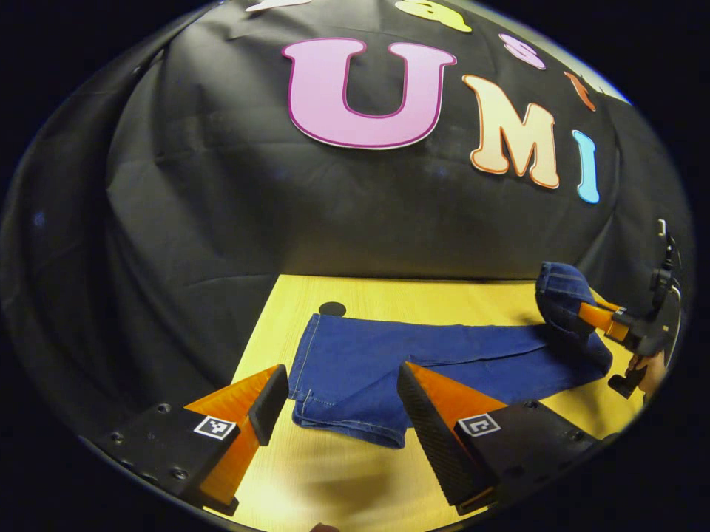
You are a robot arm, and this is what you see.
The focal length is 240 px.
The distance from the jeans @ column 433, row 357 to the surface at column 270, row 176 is 468 millimeters.
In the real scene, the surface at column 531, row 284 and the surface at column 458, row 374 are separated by 475 millimeters, point to point.
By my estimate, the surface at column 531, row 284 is 568 millimeters from the camera.
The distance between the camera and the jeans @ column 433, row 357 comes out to 336 millimeters.
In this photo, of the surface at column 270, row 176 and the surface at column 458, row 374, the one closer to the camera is the surface at column 458, row 374.
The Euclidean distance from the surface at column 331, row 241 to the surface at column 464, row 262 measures 332 millimeters.
